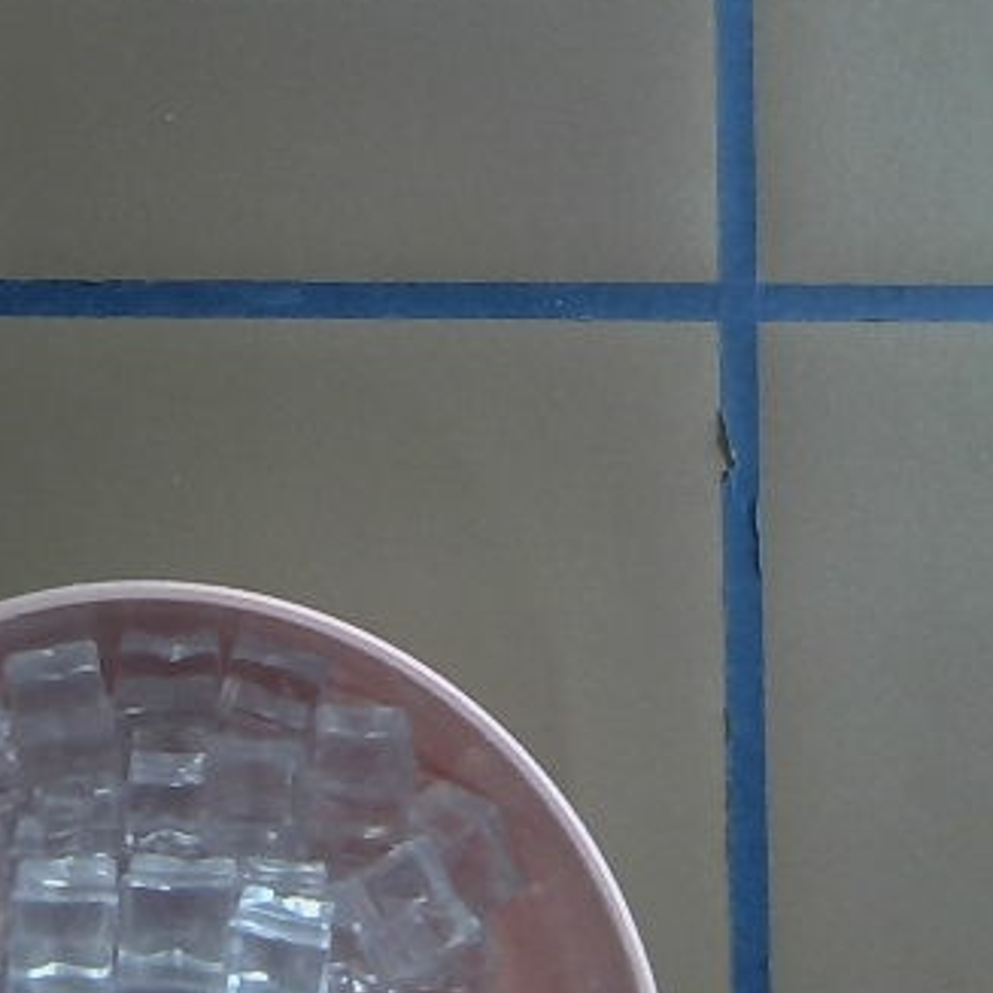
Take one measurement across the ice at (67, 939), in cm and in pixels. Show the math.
Real size ≈ 2.3 cm
Edge pixels: (7, 939), (113, 939)
Size in pixels = 113 − 7 = 106 px
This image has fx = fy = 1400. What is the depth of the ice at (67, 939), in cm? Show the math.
Distance = focal length × real size ÷ size in pixels = 1400 × 2.3 ÷ 106 = 30.4 cm
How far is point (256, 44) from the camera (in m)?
0.38
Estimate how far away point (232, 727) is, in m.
0.32
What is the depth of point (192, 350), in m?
0.38
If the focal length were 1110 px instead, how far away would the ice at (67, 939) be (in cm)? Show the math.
Distance = focal length × real size ÷ size in pixels = 1110 × 2.3 ÷ 106 = 24.1 cm
